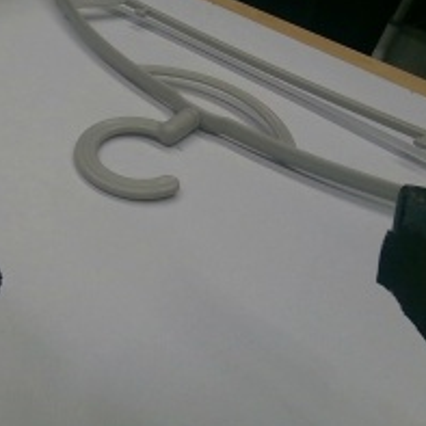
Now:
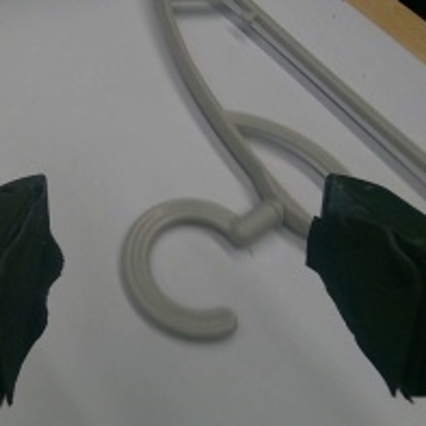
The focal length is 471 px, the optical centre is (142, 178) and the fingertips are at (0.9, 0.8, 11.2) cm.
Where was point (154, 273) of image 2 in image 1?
[103, 163]
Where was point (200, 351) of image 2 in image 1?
[152, 208]
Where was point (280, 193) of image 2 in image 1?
[193, 106]
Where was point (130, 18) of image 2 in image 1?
[46, 22]
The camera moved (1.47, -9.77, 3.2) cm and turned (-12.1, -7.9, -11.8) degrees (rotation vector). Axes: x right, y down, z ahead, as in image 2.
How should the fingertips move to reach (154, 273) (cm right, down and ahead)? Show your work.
Match in image 1: (103, 163)
Lens distortion: small
Corrected for the turn = (103, 163) rotated by (12.1, 7.9, 11.8) degrees = (182, 61)
Shift in y = 61 - 273 = -212 px
Pixels from centre = 61 - 178 = -117 px
Depth = (focal length * move down - pixels from centre * move ahead) / shift = (471 * (-9.77) - (-117) * 3.2) / (-212) = (-4601.67 - (-374.4)) / (-212) = -4227.27 / (-212) = 19.9 cm
Right of the camera = (x - centre x) * depth / focal length = (154 - 142) * 19.9 / 471 = 0.5 cm
Down from the camera = (y - centre y) * depth / focal length = (273 - 178) * 19.9 / 471 = 4.0 cm
From the fingertips = (right, down, depth) - fingertips = (0.5, 4.0, 19.9) - (0.9, 0.8, 11.2) = (-0.4, 3.2, 8.7) cm
If I closed now, would that point be between the fingertips? no
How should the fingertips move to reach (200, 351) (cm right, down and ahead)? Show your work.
Match in image 1: (152, 208)
Lens distortion: small
Corrected for the turn = (152, 208) rotated by (12.1, 7.9, 11.8) degrees = (222, 117)
Shift in y = 117 - 351 = -234 px
Pixels from centre = 117 - 178 = -61 px
Depth = (focal length * move down - pixels from centre * move ahead) / shift = (471 * (-9.77) - (-61) * 3.2) / (-234) = (-4601.67 - (-195.2)) / (-234) = -4406.47 / (-234) = 18.8 cm
Right of the camera = (x - centre x) * depth / focal length = (200 - 142) * 18.8 / 471 = 2.3 cm
Down from the camera = (y - centre y) * depth / focal length = (351 - 178) * 18.8 / 471 = 6.9 cm
From the fingertips = (right, down, depth) - fingertips = (2.3, 6.9, 18.8) - (0.9, 0.8, 11.2) = (1.4, 6.1, 7.6) cm
If I closed now, would that point be between the fingertips? no
